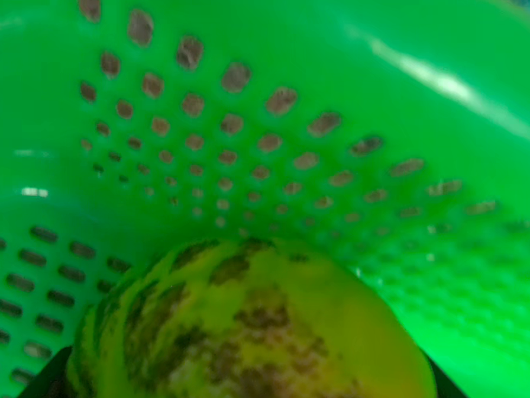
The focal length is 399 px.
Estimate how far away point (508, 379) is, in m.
0.134
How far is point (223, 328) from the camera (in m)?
0.063
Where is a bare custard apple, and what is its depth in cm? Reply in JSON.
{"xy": [252, 381], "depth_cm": 5.8}
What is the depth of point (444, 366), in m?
0.135
